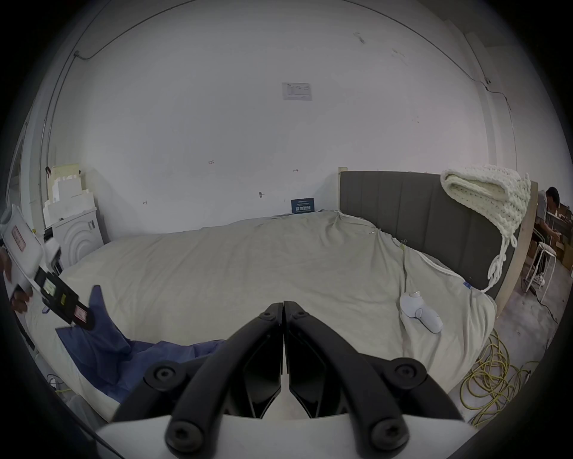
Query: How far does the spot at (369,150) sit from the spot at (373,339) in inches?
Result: 55.5
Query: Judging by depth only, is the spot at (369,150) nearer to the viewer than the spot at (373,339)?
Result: Nope.
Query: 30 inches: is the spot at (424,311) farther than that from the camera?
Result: Nope.
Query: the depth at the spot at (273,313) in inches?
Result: 3.5
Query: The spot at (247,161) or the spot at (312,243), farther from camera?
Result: spot at (247,161)
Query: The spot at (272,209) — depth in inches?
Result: 49.7
